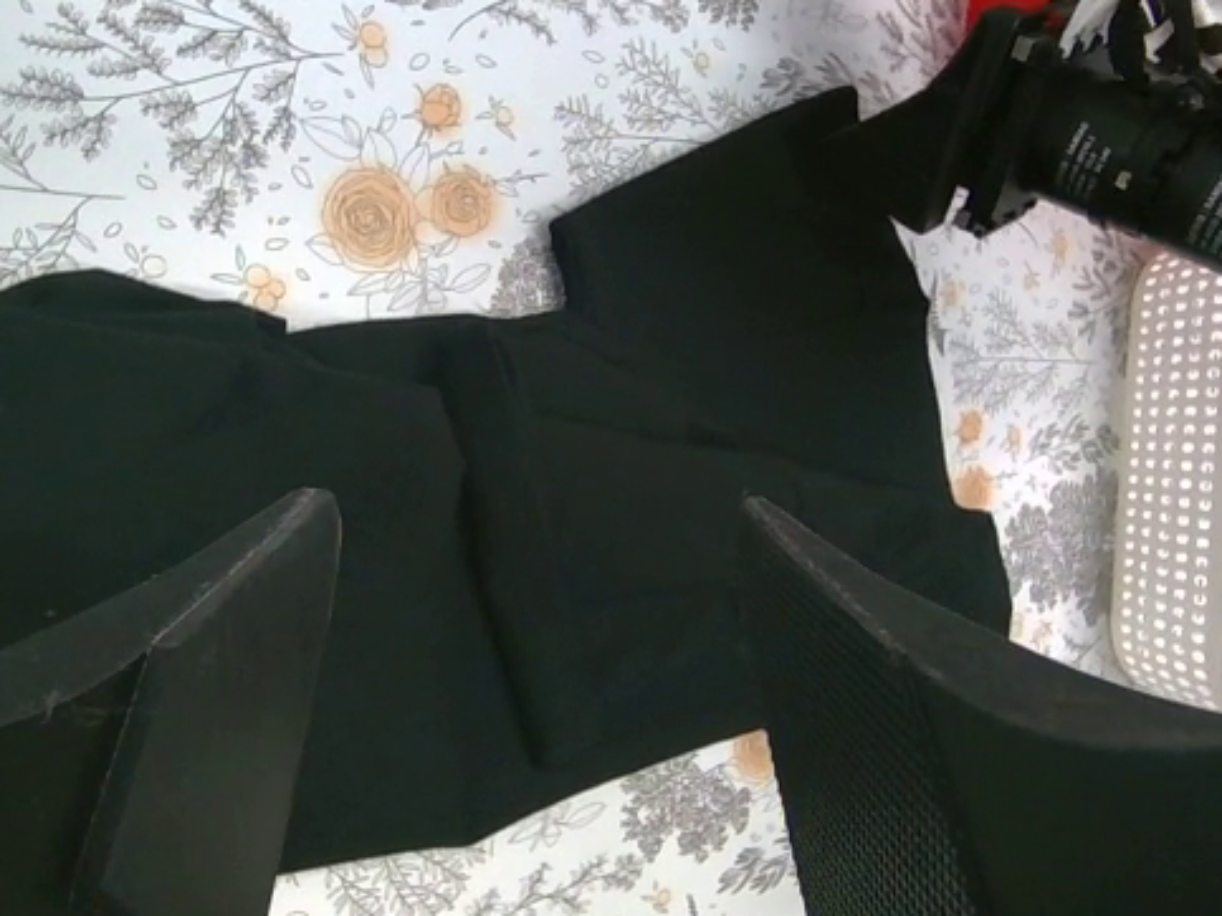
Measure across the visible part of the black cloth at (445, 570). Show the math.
Real size: about 21.1 cm
Edges: (388, 321), (503, 824)
Size in the image = sqrt((503 - 388)^2 + (824 - 321)^2) = 516 px
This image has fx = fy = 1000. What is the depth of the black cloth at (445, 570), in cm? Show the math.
Depth = focal length * real size / size in the image = 1000 * 21.1 / 516 = 40.9 cm
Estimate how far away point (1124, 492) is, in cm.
65.6
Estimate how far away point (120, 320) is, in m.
0.317
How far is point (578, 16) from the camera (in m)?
0.438
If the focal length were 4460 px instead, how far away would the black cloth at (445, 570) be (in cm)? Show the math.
Depth = focal length * real size / size in the image = 4460 * 21.1 / 516 = 182.4 cm
